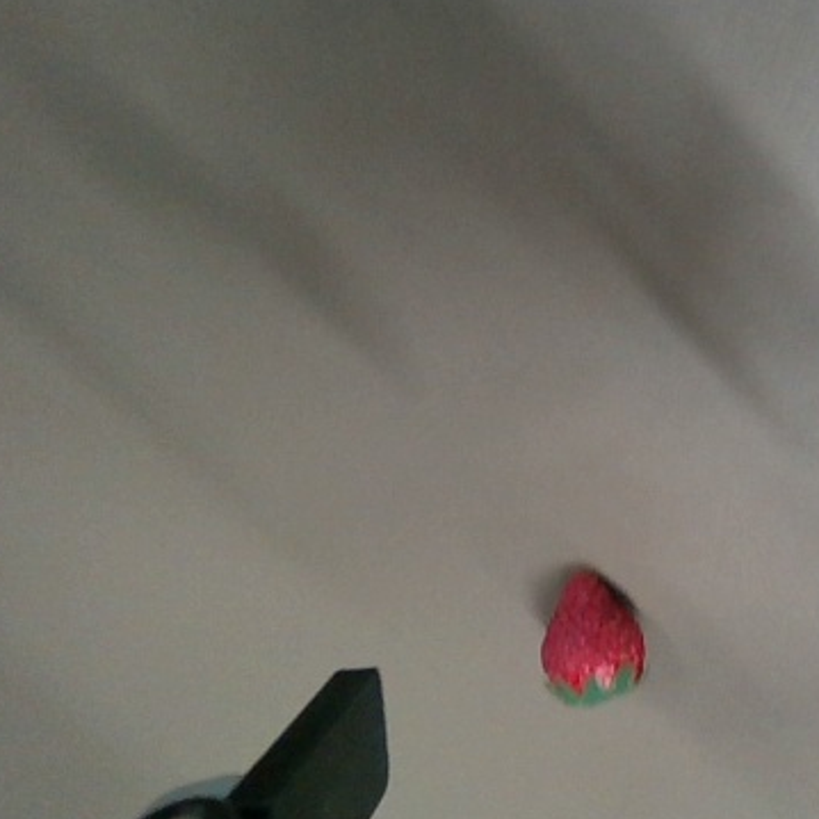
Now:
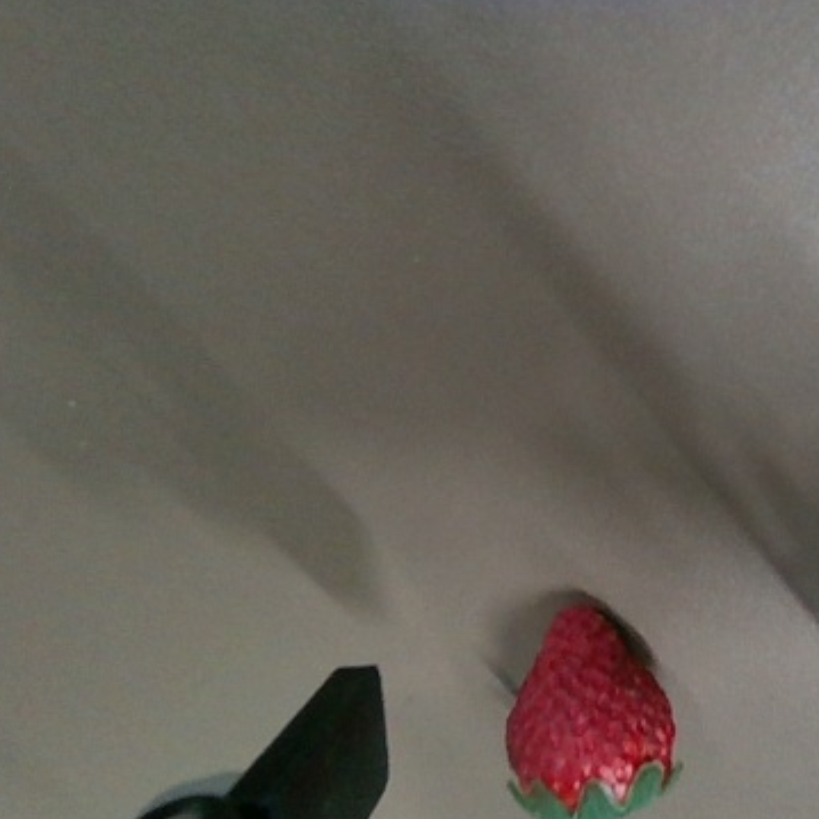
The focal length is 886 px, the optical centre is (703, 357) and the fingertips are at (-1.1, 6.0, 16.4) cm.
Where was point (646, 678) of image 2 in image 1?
[625, 614]
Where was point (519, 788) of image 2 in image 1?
[549, 683]
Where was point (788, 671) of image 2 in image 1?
[753, 609]
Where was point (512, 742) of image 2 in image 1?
[544, 657]
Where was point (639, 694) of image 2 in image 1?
[619, 624]
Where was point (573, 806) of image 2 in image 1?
[580, 691]
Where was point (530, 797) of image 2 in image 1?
[555, 688]
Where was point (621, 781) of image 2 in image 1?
[608, 675]
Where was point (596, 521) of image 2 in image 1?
[592, 522]
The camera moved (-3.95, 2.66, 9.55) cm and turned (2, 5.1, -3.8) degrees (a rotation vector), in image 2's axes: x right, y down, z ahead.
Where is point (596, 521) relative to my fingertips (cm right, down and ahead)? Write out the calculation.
In image 1: (592, 522)
Lens distortion: small
Without the rotation = (592, 522) rotated by (-2, -5.1, 3.8) degrees = (498, 547)
Parallax in x = 498 - 596 = -98 px
Pixels from centre = 498 - 703 = -205 px
Depth = (focal length × move right - pixels from centre × move ahead) / parallax = (886 × (-3.95) - (-205) × 9.55) / (-98) = (-3499.7 - (-1957.75)) / (-98) = -1541.95 / (-98) = 15.7 cm
Right of the camera = (x - centre x) × depth / focal length = (596 - 703) × 15.7 / 886 = -1.9 cm
Down from the camera = (y - centre y) × depth / focal length = (521 - 357) × 15.7 / 886 = 2.9 cm
Offset = (right, down, depth) - fingertips = (-1.9, 2.9, 15.7) - (-1.1, 6.0, 16.4) = (-0.8, -3.1, -0.7) cm
Between the fingers? no
